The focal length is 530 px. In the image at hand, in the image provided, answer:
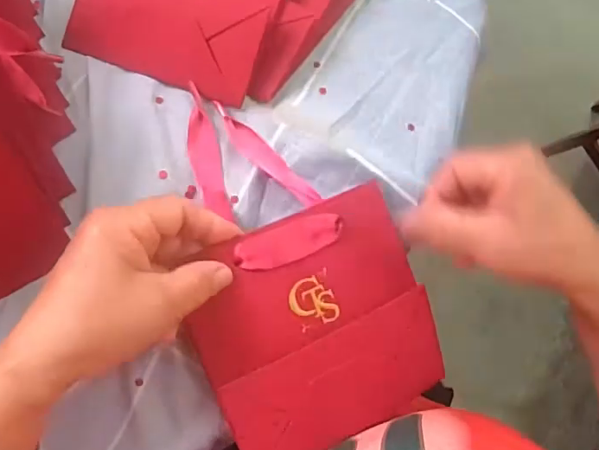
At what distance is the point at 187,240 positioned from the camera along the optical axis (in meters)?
0.28

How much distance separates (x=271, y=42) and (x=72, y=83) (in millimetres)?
138

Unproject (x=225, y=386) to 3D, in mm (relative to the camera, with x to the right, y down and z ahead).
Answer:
(-38, 88, 280)

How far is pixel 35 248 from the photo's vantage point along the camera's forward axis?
28.9cm

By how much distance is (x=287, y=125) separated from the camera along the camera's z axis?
344 mm

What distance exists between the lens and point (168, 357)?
29.5cm

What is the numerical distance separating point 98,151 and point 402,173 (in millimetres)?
195

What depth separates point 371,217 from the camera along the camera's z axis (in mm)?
317

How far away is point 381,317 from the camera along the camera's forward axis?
0.32m

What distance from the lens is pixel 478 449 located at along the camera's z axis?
0.854 feet

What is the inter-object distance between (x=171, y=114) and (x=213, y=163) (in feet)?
0.14

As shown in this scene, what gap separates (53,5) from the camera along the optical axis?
1.123ft

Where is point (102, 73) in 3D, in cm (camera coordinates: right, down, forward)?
(-13.1, -10.2, 33.1)

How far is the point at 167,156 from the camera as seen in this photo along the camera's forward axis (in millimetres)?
326

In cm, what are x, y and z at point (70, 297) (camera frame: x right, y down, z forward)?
(-10.0, 3.3, 21.9)
